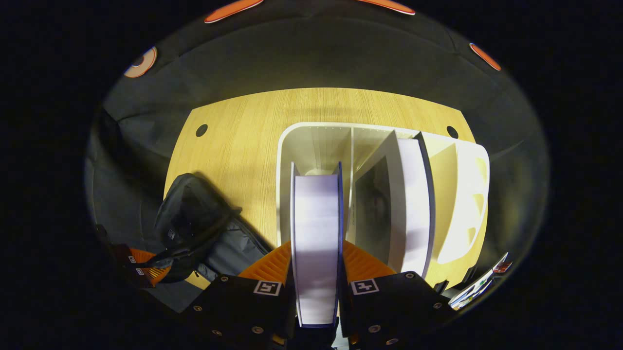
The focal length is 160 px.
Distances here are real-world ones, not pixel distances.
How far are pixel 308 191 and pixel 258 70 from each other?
41.5 cm

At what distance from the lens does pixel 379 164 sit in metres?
0.16

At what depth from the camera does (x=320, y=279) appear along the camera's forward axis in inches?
3.88

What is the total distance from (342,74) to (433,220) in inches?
16.62

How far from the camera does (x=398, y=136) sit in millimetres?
181

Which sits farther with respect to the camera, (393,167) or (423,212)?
(393,167)

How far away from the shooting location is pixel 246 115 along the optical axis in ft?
1.38

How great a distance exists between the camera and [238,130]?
0.41 meters

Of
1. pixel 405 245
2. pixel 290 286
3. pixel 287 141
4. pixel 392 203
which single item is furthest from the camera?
pixel 287 141

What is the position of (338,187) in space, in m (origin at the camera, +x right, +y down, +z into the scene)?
(0.020, 0.007, 0.123)

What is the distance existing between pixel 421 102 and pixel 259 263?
2.005 ft

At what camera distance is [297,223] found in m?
0.12

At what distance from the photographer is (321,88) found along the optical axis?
0.41m

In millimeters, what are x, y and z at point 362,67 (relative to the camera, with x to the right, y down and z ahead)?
(121, -317, 277)

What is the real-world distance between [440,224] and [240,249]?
1.335ft

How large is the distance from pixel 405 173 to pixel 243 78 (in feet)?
1.62

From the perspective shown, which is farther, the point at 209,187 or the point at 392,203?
the point at 209,187

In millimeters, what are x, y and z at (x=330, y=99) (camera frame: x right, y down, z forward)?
(50, -265, 398)

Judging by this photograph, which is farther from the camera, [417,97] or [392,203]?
[417,97]

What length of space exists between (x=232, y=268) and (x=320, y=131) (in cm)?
39.8

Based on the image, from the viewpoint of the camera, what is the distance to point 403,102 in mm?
376

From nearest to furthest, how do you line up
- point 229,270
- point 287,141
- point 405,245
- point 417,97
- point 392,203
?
point 405,245 < point 392,203 < point 287,141 < point 229,270 < point 417,97

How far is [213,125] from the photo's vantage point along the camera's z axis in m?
0.43
